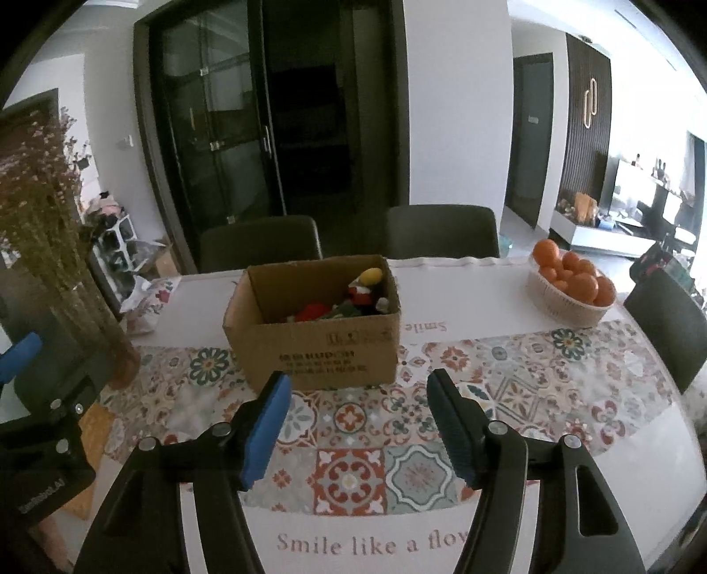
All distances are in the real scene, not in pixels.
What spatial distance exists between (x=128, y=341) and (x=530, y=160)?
3542 mm

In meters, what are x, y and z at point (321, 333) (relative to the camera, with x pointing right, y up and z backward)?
(-0.045, -0.037, -0.337)

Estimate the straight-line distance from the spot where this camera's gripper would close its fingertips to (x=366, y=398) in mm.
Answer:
299

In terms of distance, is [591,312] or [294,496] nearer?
[294,496]

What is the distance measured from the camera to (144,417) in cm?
36.3

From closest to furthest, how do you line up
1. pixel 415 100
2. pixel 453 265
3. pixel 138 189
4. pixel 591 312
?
1. pixel 591 312
2. pixel 453 265
3. pixel 415 100
4. pixel 138 189

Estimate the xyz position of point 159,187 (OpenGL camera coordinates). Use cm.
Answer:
(-125.9, 74.3, -127.4)

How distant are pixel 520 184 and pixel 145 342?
3721mm

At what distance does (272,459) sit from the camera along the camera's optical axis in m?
0.330

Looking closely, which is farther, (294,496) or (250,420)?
(294,496)

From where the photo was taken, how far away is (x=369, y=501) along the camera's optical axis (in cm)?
28.2

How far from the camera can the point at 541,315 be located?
0.514 metres

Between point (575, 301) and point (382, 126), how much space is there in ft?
4.629

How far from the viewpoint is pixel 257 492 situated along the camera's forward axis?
0.949ft

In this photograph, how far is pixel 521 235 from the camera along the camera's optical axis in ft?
7.955

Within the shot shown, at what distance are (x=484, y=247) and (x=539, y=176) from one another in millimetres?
2501

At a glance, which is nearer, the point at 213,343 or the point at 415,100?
the point at 213,343

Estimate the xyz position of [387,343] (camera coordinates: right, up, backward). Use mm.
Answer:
(39, -52, -355)

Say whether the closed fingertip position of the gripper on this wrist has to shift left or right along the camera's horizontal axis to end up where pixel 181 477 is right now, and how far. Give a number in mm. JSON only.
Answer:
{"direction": "left", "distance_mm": 56}

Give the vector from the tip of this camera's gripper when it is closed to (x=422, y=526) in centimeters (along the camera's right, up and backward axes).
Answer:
(7.9, -24.0, -11.8)

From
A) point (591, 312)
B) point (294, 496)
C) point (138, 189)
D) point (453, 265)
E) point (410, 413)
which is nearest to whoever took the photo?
point (294, 496)

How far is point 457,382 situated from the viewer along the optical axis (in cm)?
41.5

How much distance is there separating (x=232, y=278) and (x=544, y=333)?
0.785 m

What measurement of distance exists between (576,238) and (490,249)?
79.48 inches

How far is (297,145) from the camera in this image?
1365mm

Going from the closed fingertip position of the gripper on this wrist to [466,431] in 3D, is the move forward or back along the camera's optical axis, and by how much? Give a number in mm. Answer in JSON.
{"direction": "back", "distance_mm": 54}

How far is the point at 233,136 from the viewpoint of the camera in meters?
1.241
